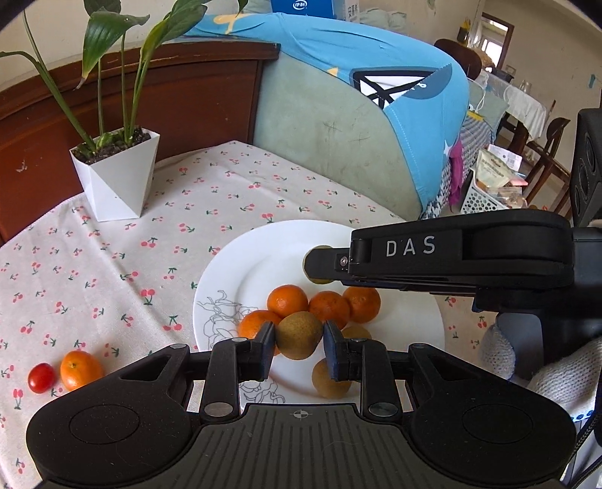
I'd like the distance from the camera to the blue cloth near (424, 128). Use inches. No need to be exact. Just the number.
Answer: 12
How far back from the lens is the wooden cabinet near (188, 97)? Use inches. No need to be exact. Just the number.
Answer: 13
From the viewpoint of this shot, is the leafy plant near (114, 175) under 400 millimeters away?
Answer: Yes.
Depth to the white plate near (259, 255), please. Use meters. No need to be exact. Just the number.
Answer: 0.25
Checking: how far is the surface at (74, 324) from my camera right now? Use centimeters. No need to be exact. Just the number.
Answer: 17
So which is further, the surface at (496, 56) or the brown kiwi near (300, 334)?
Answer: surface at (496, 56)
